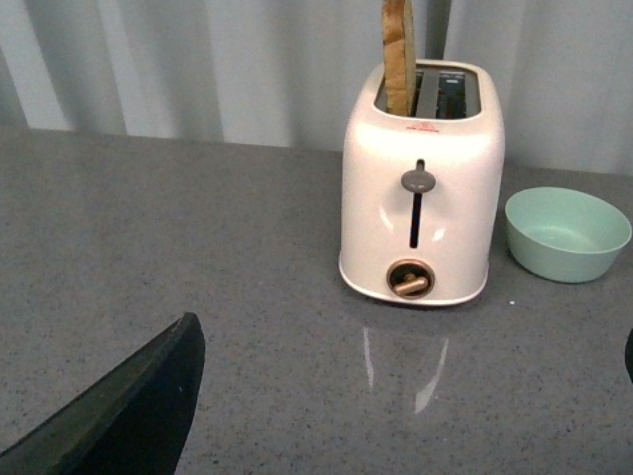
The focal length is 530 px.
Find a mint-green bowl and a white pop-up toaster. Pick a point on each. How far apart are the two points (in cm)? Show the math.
Mint-green bowl: pixel (567, 235), depth ≈ 56.7 cm
White pop-up toaster: pixel (421, 172), depth ≈ 36.6 cm
Difference across the image ≈ 18.4 cm
Depth difference = 56.7 − 36.6 = 20.1 cm
Total distance = √(difference across the image² + depth difference²) = √(18.4² + 20.1²) = 27.3 cm
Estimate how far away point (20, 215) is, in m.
0.593
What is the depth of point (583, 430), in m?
0.361
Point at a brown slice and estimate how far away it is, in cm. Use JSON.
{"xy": [397, 22], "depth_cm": 41.2}
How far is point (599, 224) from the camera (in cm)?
54.8
